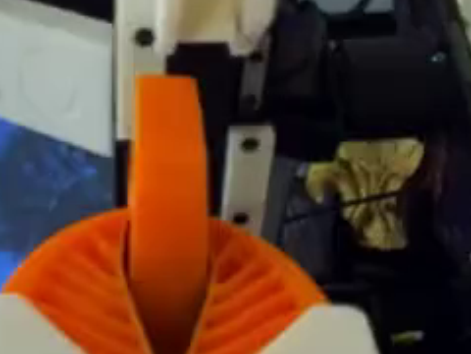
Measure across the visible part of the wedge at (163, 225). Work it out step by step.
Actual size ≈ 2.0 cm
Edges: (128, 225), (210, 225)
Size in pixels = 210 - 128 = 82 px
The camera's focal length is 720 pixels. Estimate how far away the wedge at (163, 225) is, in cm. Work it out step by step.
Distance from the camera = focal length × actual size / size in pixels = 720 × 2.0 / 82 = 17.6 cm
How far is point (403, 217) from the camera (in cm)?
155.8
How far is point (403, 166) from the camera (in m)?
1.551
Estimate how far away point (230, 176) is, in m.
0.307
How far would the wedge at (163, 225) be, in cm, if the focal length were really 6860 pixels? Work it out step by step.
Distance from the camera = focal length × actual size / size in pixels = 6860 × 2.0 / 82 = 167.3 cm
